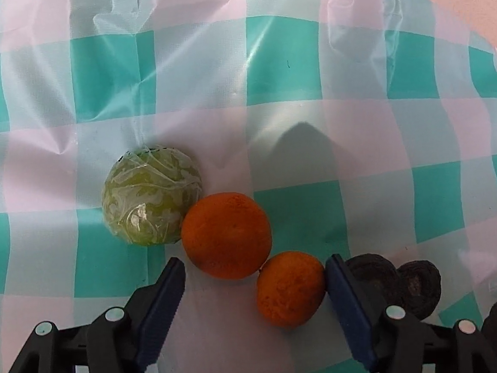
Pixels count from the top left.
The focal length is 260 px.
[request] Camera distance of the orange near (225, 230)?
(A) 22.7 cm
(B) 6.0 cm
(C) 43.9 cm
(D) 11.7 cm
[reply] (D) 11.7 cm
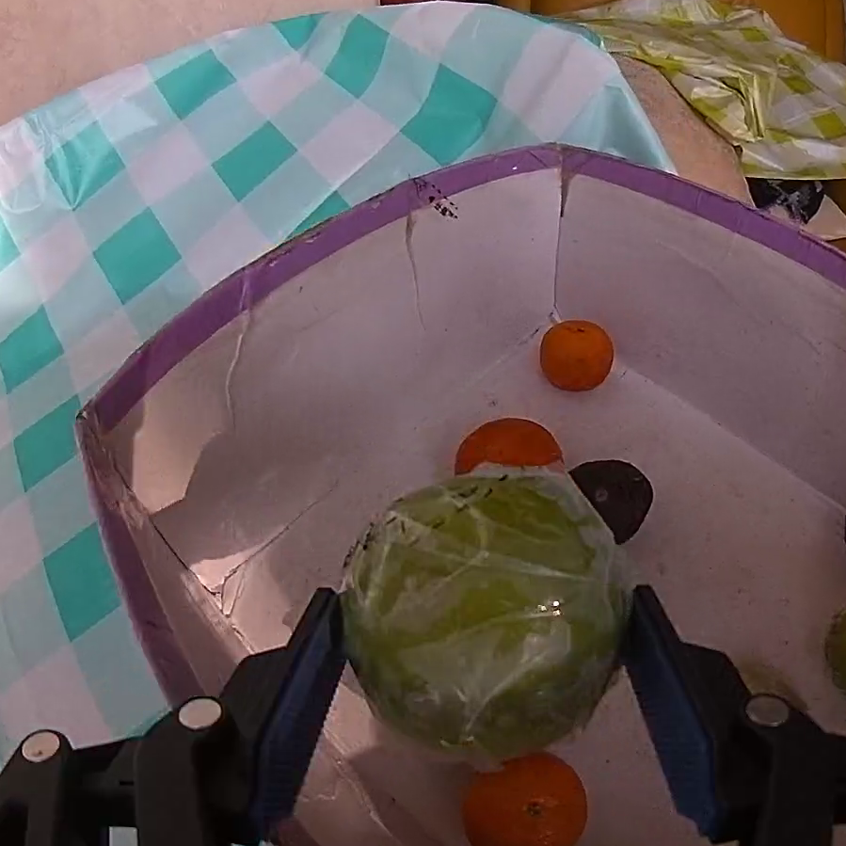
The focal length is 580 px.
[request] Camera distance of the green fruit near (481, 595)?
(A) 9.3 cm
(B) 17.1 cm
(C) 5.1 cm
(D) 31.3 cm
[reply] (A) 9.3 cm
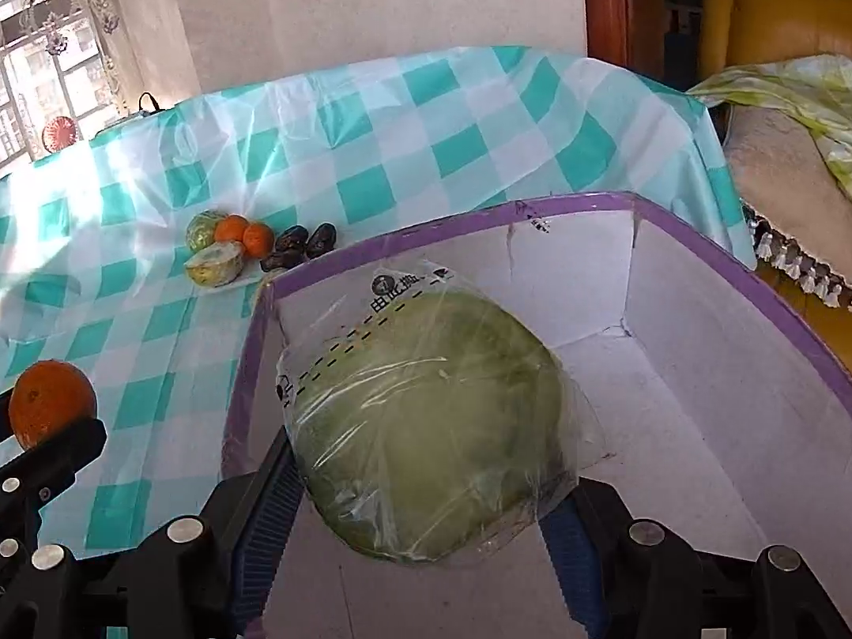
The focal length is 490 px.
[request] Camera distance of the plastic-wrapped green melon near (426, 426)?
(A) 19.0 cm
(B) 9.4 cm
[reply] (B) 9.4 cm
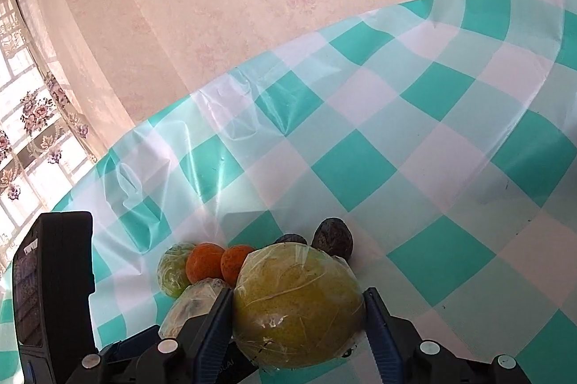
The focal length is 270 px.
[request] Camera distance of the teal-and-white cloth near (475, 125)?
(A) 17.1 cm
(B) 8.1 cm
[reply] (A) 17.1 cm
